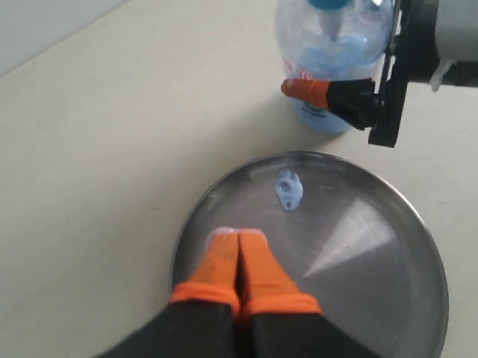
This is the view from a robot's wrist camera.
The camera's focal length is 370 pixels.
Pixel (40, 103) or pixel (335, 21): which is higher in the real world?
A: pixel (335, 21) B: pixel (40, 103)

A: pixel (335, 21)

